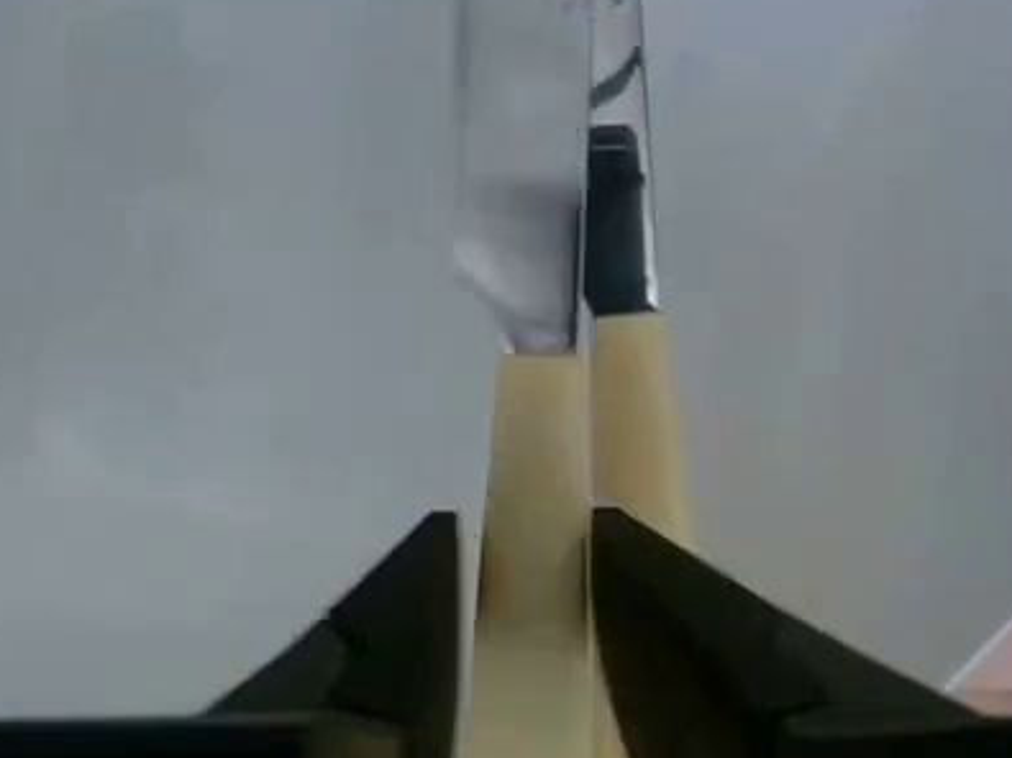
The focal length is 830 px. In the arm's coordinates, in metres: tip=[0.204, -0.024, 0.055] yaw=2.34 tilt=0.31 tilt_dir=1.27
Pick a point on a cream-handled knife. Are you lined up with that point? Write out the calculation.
Cream-handled knife: pixel (516, 208)
Where the gripper would land: (516, 537)
Gap right in the image ≈ 0.001 m
Gap up in the image ≈ 0.039 m
Image right, in the arm's axes = (cos(yaw), sin(yaw)) = (cos(2.34), sin(2.34)) = (-0.696, 0.718)
Image up, in the arm's axes = (-sin(yaw), cos(yaw)) = (-0.718, -0.696)
Move = gap right × image right + gap up × image up = 0.001 × (-0.696, 0.718) + 0.039 × (-0.718, -0.696) = (-0.029, -0.026) m
New position = tip + move = (0.204, -0.024) + (-0.029, -0.026) = (0.175, -0.050) m
Length of the move = √((-0.029)² + (-0.026)²) = 0.039 m
Lined up (within 0.02 m)? 0.039 ≥ 0.02, so no
